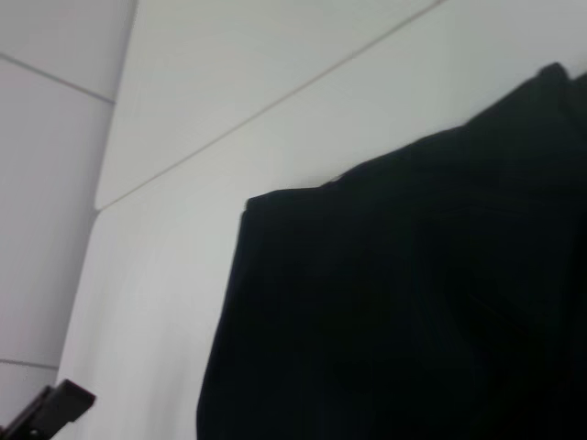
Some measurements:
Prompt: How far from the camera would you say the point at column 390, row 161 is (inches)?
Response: 12.1 in

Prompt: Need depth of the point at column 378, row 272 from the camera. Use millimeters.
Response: 287 mm

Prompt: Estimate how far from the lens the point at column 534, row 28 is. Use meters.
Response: 0.279 m

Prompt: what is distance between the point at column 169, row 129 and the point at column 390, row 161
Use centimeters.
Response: 38.4 cm

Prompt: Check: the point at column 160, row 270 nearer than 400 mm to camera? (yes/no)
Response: no

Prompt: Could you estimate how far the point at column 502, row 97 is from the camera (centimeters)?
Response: 25.5 cm

